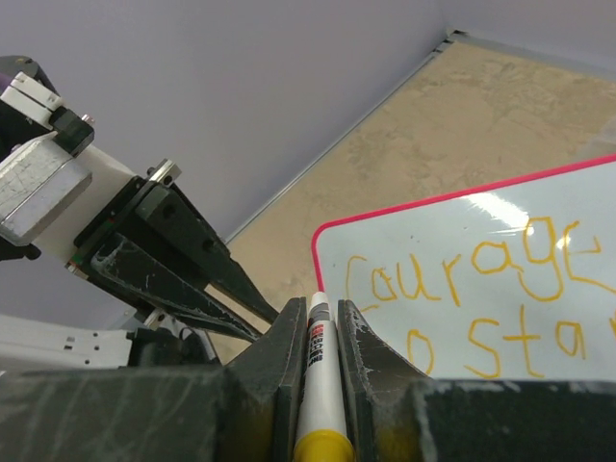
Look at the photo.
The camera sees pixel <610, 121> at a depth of 52.9 cm.
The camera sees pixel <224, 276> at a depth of 25.5 cm.
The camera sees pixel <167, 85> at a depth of 66.9 cm.
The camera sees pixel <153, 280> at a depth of 23.4 cm.
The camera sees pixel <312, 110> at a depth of 81.4 cm.
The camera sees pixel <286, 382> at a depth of 7.5 cm.
